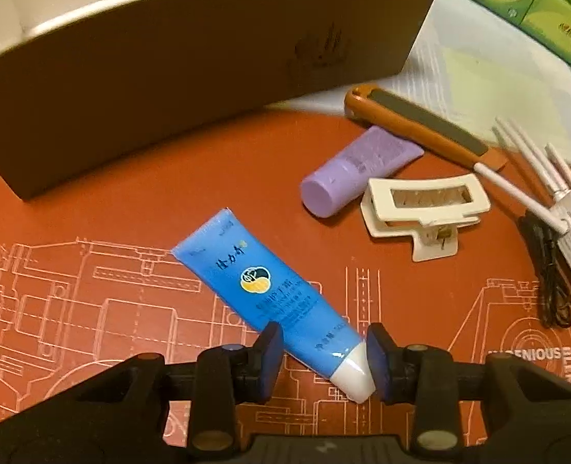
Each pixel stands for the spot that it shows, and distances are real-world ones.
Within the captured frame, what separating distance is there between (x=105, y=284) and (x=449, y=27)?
44.2cm

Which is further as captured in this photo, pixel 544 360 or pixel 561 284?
pixel 561 284

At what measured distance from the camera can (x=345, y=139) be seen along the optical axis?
28.6 cm

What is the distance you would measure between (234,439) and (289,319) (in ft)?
0.461

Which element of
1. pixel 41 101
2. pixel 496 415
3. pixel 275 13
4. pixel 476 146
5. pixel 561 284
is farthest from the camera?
pixel 476 146

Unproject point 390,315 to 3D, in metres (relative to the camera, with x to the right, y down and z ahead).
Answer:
(0.063, 0.051, 0.223)

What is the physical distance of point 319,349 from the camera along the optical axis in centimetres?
19.1

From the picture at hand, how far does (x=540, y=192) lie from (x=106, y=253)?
346 millimetres

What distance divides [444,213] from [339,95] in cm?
13.8

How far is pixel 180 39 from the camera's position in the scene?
0.195m

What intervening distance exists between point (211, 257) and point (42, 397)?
139 mm

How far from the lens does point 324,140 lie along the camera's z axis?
0.283 meters

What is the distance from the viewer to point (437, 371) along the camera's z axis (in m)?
0.085

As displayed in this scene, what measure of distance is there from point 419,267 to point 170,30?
21.1 cm

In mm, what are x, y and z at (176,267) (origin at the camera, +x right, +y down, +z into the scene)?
(-66, 21, 226)

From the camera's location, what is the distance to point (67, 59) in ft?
0.543

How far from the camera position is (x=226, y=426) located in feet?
0.220

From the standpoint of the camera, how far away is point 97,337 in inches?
7.89

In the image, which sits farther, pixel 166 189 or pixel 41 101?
pixel 166 189

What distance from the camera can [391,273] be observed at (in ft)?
0.777

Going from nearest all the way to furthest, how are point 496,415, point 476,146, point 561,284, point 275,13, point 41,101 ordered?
1. point 496,415
2. point 41,101
3. point 275,13
4. point 561,284
5. point 476,146

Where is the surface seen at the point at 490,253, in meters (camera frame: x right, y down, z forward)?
(0.148, 0.016, 0.250)

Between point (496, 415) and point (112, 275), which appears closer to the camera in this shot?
point (496, 415)
